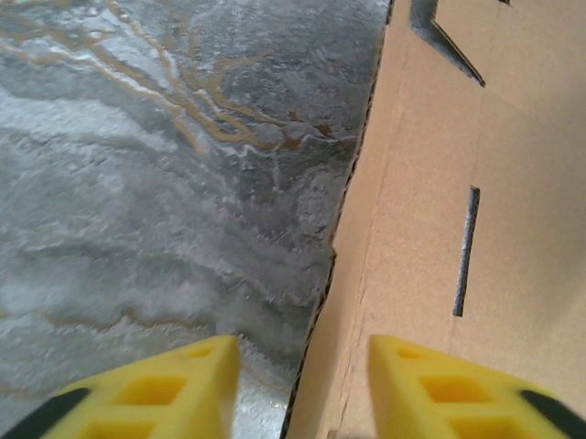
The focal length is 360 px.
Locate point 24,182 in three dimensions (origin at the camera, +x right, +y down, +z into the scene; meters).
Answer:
(-0.073, -0.010, 0.095)

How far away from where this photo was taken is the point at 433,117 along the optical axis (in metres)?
0.156

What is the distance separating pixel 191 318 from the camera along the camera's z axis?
4.31 inches

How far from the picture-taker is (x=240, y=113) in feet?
0.400

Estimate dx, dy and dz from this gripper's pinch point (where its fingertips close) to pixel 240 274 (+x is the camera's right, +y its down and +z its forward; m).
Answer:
(-0.020, -0.017, 0.024)

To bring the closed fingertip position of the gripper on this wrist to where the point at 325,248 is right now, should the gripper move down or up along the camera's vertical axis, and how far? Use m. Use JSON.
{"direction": "up", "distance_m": 0.025}

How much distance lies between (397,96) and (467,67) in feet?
0.161

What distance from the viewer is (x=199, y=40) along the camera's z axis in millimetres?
118

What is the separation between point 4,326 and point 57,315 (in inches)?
0.45

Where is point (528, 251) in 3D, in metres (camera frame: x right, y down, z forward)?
(0.113, 0.015, 0.174)

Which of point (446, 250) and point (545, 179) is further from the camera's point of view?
point (545, 179)

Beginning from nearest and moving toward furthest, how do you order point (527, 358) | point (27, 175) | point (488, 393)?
point (488, 393) < point (27, 175) < point (527, 358)

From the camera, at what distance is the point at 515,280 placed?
0.168 meters

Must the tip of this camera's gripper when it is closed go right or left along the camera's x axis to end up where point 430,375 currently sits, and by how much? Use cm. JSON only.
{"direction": "right", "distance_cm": 2.5}

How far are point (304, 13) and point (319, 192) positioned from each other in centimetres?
6.9

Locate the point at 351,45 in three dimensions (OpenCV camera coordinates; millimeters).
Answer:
(22, -70, 144)

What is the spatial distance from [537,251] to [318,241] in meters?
0.122

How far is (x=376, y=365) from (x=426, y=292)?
0.236 feet

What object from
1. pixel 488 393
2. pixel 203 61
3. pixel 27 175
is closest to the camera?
pixel 488 393

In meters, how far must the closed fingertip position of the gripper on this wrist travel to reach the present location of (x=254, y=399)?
0.035

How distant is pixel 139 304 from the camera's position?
10.4 cm

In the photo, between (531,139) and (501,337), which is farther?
(531,139)

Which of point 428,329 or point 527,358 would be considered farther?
point 527,358

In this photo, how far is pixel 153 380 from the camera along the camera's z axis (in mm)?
71

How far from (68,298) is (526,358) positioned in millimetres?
189

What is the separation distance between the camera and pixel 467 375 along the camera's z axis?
6.9cm

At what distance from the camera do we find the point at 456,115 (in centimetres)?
16.2
